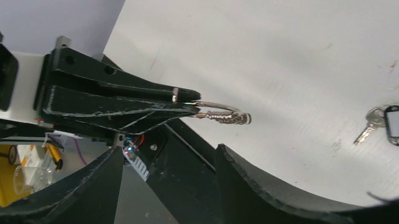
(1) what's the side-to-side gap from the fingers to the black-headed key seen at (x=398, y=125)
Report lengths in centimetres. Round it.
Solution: 27cm right
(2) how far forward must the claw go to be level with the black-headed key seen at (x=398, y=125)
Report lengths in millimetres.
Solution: 105mm
